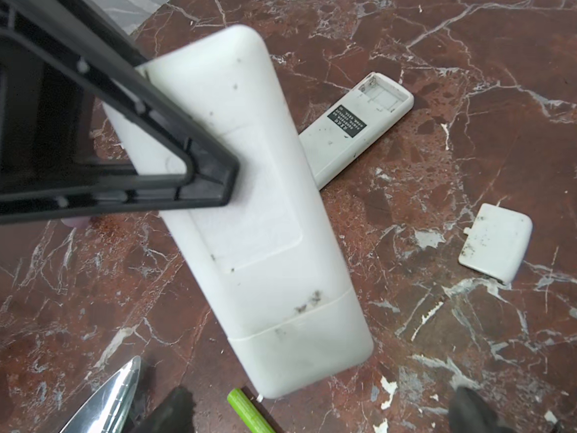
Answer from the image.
Which way in the image, up or down, should the robot move the white remote control at (371,108) to put it at the green battery at (248,413)? Return JSON.
=> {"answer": "down"}
Moving the white remote control at (371,108) toward the green battery at (248,413): is that a move to the left or to the right in this view? Return JSON.
=> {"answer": "left"}
Does a forward translation of 10cm carry the gripper's fingertips past the point level with the white remote control at (371,108)? Return JSON.
=> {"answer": false}
